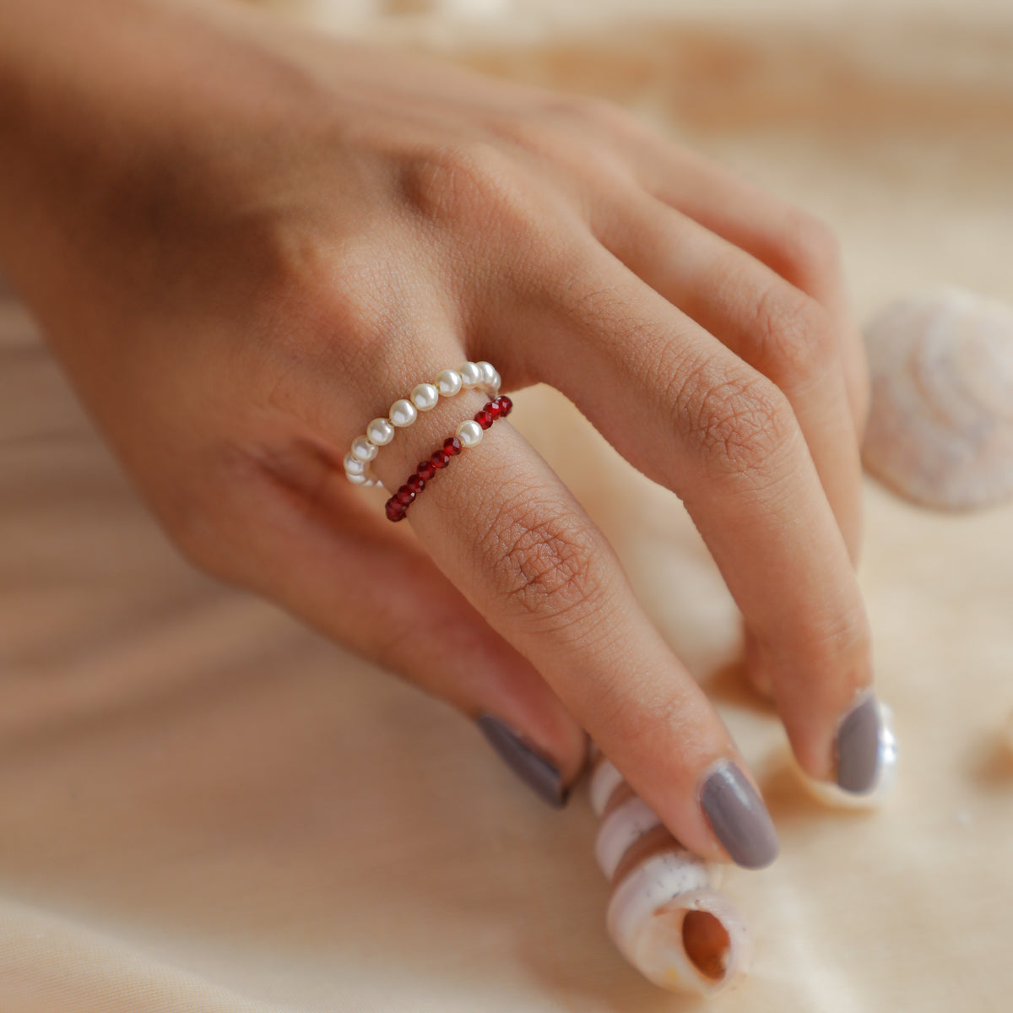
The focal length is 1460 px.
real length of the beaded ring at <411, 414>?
2.3 cm
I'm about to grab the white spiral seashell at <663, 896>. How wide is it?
1.6 cm
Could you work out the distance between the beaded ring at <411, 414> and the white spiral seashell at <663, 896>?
6.8 cm
